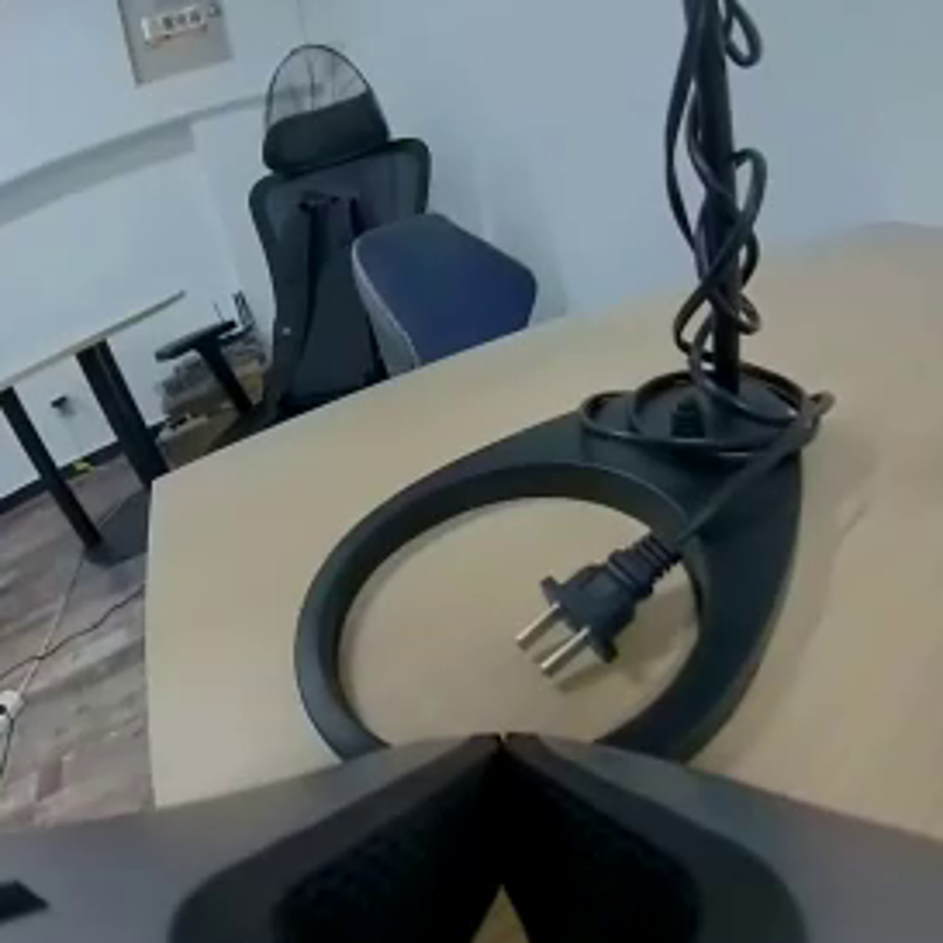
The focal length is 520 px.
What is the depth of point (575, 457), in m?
0.205
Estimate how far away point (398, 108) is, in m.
1.772
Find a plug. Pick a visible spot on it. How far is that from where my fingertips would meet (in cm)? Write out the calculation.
Where the fingertips would meet: pixel (481, 732), depth ≈ 10.7 cm
Plug: pixel (599, 599), depth ≈ 14.1 cm
Ahead = object depth − fingertip depth = 14.1 − 10.7 = 3.4 cm
Right of the fingertips ≈ 3.1 cm
Down from the fingertips ≈ -2.2 cm
Straight-line distance = √(ahead² + right² + down²) = √(3.4² + 3.1² + (-2.2)²) = 5.1 cm
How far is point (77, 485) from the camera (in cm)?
213.3
